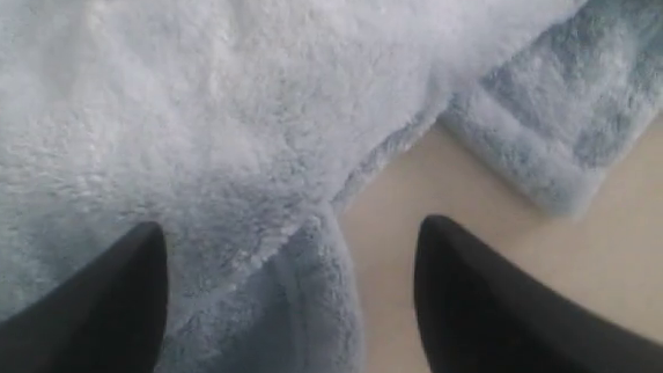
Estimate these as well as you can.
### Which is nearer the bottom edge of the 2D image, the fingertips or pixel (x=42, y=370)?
Pixel (x=42, y=370) is nearer the bottom of the 2D image than the fingertips.

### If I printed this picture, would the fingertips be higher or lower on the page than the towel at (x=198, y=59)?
The fingertips are lower in the picture.

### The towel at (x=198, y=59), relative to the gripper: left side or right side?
Left for the towel at (x=198, y=59).

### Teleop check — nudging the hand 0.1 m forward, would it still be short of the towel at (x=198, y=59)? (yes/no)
no

